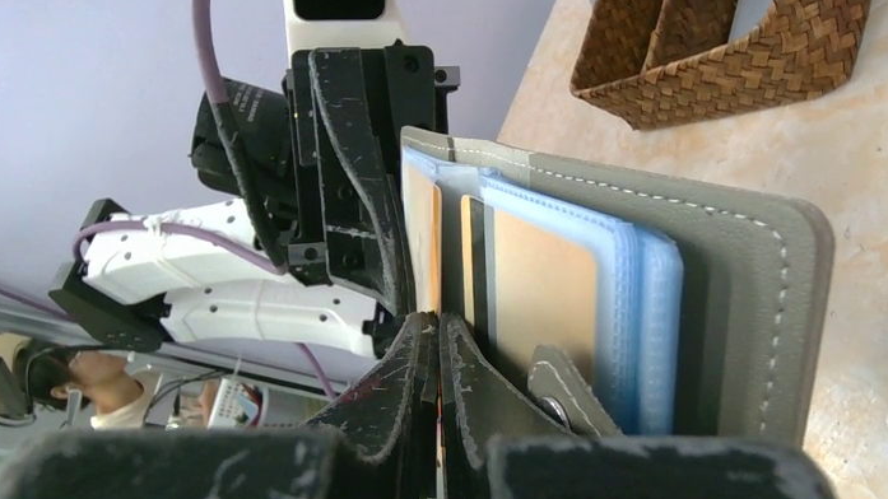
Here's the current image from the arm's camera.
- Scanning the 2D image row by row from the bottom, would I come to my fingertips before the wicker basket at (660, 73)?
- Yes
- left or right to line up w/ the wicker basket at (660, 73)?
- Right
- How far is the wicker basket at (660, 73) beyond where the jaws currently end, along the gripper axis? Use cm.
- 25.1 centimeters
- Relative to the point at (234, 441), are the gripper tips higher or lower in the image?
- Higher
